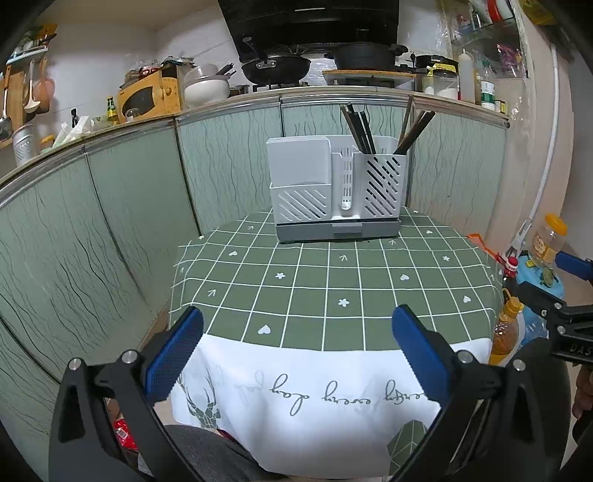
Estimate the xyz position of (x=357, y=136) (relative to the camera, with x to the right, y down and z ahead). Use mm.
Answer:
(91, -165, 306)

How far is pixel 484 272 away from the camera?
0.991ft

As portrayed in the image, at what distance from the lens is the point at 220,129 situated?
0.745 meters

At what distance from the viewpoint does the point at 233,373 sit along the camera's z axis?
8.43 inches

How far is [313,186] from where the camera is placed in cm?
37.1

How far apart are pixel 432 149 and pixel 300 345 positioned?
29.99 inches

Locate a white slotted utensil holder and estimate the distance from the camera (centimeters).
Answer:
[335, 193], 38.7 centimeters

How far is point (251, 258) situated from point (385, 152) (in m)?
0.331

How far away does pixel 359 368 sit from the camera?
0.702 feet

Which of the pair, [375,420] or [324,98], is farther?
[324,98]

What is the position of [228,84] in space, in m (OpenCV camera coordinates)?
(-0.277, -0.659, 0.729)

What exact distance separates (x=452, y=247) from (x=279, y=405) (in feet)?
1.324

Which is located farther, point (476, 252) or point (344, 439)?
point (476, 252)

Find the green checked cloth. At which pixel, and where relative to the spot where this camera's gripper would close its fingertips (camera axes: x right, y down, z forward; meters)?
(333, 285), offset (0.054, 0.022, 0.194)

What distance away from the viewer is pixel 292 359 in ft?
0.765

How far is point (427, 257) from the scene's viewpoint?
0.358 meters

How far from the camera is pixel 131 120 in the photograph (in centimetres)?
83.0

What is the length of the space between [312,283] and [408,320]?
0.797 ft

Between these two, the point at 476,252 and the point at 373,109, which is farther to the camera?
the point at 373,109
